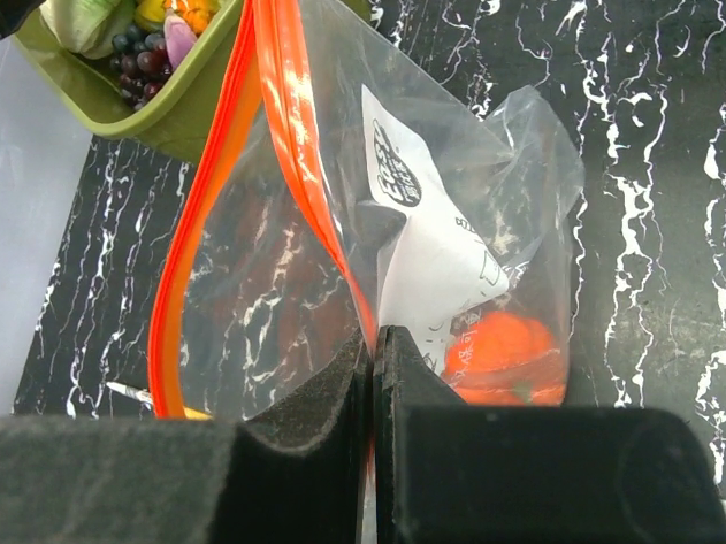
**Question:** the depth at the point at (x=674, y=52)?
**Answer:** 37.3 cm

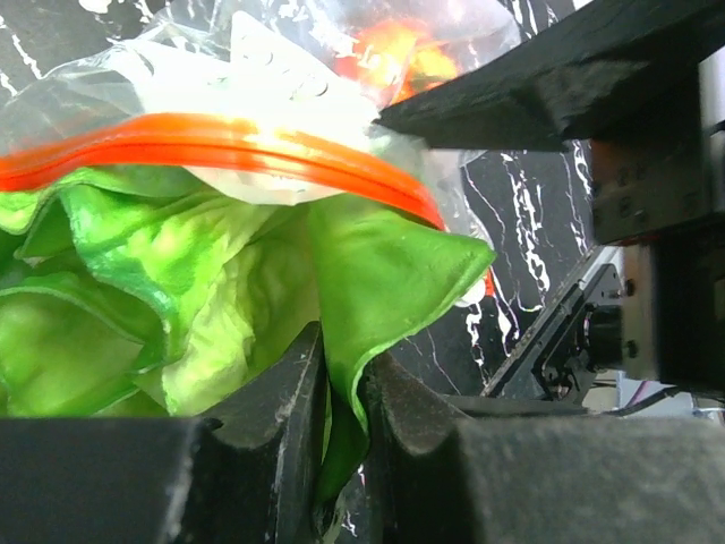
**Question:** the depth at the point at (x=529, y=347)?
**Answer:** 42.1 cm

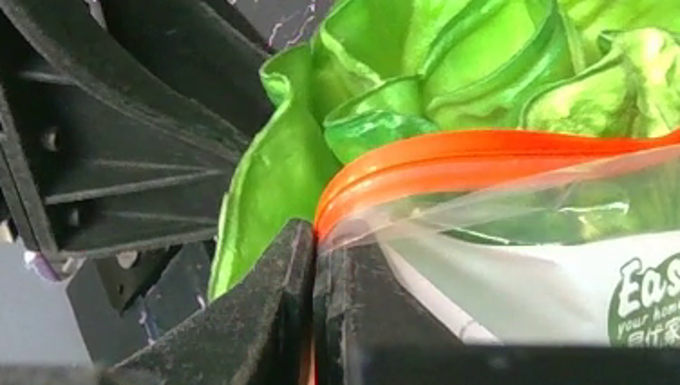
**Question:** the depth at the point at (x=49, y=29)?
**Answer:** 17.8 cm

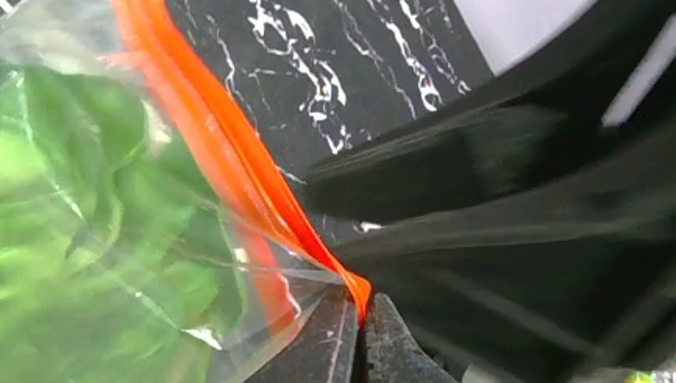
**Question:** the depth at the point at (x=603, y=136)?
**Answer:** 18.4 cm

